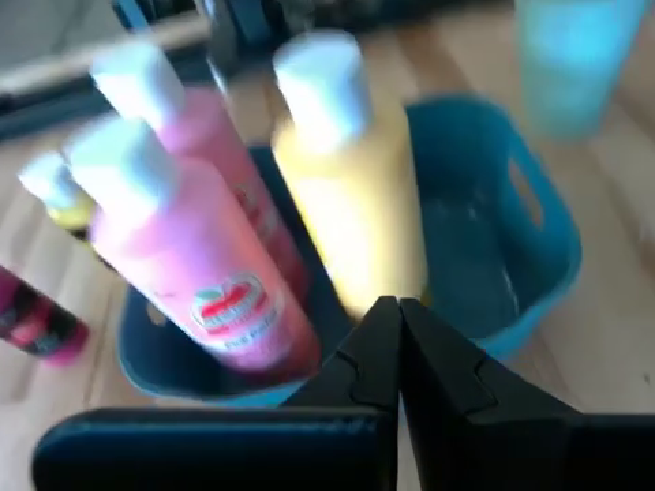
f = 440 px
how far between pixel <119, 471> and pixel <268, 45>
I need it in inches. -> That's roughly 19.4 inches.
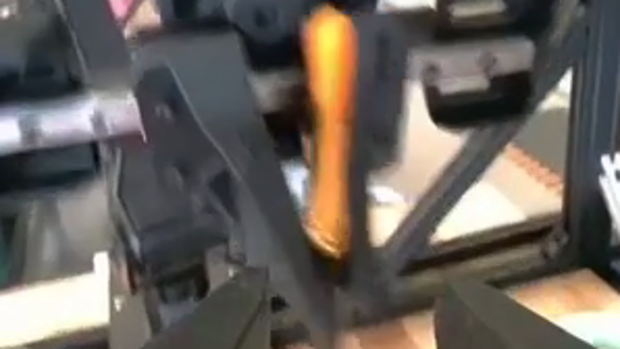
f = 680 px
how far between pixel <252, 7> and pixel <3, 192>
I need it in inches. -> That's roughly 3.7 inches.
